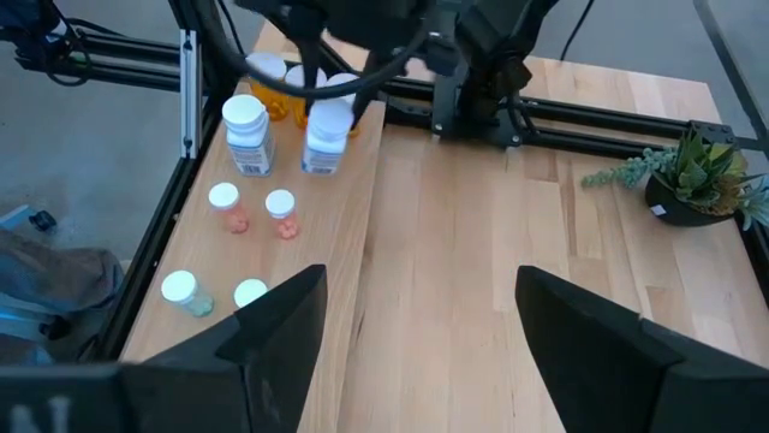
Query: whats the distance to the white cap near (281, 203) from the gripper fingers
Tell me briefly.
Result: About 270 millimetres straight-line.
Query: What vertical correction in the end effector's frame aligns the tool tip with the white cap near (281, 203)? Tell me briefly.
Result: You'd move 62 millimetres down.
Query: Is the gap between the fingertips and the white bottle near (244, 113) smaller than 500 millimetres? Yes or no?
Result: yes
